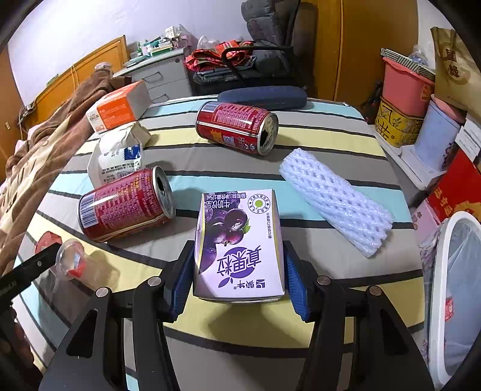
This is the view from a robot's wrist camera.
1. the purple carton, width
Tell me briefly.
Around 4.9 cm, I'd say.
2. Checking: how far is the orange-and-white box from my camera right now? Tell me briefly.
Estimated at 27.4 cm.
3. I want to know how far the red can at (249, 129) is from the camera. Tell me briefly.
16.7 cm.
